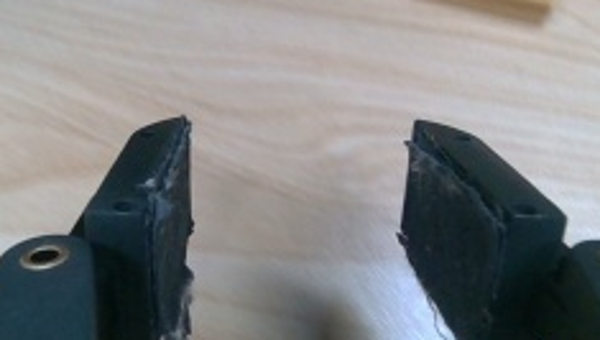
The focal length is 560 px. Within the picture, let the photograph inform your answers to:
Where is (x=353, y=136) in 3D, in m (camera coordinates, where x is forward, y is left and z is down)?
(0.155, -0.014, -0.009)

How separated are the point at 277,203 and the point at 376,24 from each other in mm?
72

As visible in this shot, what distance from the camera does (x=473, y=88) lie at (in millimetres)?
165

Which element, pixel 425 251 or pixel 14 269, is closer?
pixel 14 269

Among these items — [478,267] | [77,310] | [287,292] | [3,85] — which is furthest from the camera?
[3,85]

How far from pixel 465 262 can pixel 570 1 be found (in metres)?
0.137

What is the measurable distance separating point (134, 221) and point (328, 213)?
0.076 metres

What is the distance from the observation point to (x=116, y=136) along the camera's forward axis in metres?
0.152

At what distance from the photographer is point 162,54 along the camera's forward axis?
0.169 metres

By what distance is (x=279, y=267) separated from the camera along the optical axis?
13.4cm

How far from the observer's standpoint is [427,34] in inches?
6.92

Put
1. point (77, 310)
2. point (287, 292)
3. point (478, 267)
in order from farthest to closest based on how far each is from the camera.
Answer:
point (287, 292), point (478, 267), point (77, 310)

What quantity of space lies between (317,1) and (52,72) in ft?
0.290

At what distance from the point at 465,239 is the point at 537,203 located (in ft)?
0.039

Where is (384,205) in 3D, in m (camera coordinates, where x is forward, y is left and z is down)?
(0.144, -0.021, 0.009)

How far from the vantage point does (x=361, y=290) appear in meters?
0.132

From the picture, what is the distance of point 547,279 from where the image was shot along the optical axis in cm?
7.8

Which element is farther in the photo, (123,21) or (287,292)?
(123,21)

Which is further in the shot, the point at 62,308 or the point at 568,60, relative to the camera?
the point at 568,60

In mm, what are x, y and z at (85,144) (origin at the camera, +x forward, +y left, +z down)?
(151, 60, -7)

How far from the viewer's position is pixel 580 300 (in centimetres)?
6.9

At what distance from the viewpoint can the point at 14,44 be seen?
170mm
